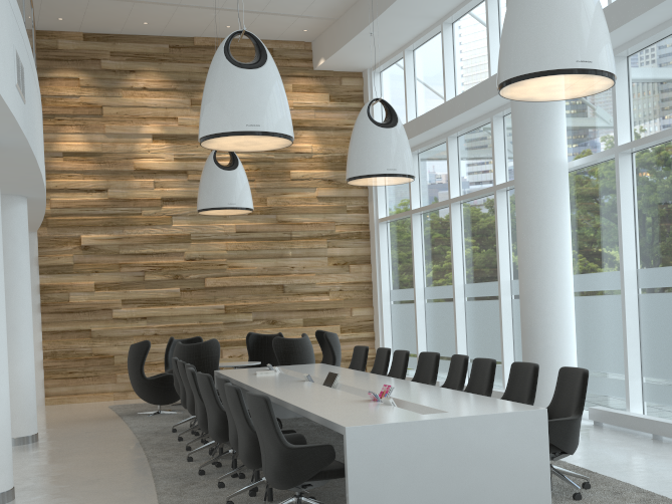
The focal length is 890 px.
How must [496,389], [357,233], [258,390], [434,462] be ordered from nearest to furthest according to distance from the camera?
[434,462], [258,390], [496,389], [357,233]

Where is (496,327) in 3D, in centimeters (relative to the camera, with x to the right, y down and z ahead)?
(244, 115, 1339)

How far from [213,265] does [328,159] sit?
307 centimetres

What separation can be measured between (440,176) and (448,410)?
9176 millimetres

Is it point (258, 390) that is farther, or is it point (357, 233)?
point (357, 233)

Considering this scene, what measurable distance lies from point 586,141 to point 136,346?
7188mm

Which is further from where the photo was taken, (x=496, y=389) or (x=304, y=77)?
(x=304, y=77)

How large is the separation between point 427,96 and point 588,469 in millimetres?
9372

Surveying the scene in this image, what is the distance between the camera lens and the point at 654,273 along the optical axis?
376 inches

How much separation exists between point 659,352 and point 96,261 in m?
10.6

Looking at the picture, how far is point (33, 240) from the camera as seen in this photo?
1631cm

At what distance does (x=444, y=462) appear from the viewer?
19.7 feet

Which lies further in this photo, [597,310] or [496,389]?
[496,389]

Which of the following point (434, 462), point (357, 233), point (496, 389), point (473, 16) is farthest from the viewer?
point (357, 233)

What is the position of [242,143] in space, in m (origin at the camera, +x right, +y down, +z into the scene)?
(-0.86, -1.00, 8.40)

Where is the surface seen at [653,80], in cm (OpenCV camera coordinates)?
(343, -185, 954)

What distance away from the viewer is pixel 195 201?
16992mm

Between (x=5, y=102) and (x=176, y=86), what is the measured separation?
34.8 ft

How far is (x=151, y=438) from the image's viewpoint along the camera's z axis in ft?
36.3

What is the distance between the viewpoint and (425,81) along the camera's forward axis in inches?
620

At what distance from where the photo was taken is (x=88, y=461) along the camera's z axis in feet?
31.5

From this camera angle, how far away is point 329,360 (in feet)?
47.7

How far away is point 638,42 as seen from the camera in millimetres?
9524
